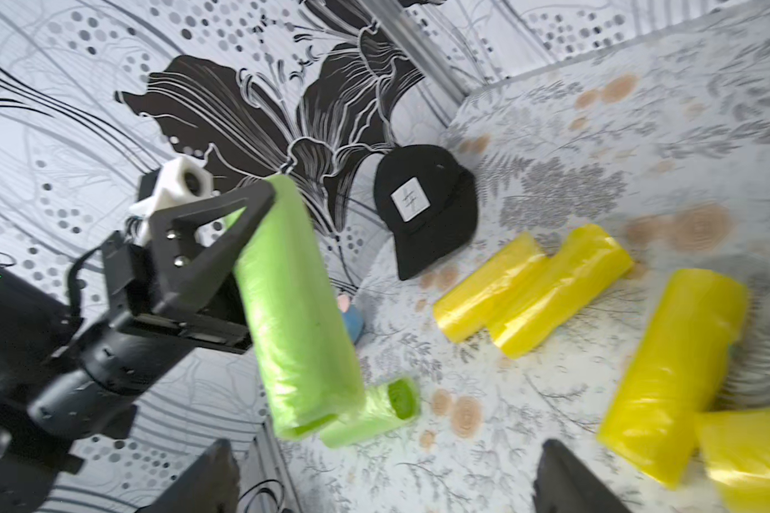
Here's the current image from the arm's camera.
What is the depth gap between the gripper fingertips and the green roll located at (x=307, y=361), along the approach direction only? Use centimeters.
8 centimeters
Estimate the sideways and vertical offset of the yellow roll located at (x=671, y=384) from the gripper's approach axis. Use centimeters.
Right by 18 centimeters / down by 9 centimeters
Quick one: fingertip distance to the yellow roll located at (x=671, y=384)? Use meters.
0.23 meters
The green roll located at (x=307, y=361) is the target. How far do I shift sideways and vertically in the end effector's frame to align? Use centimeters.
Left by 4 centimeters / down by 5 centimeters
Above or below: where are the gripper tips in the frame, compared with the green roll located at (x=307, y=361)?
Below
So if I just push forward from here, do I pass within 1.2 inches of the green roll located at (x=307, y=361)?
Nope
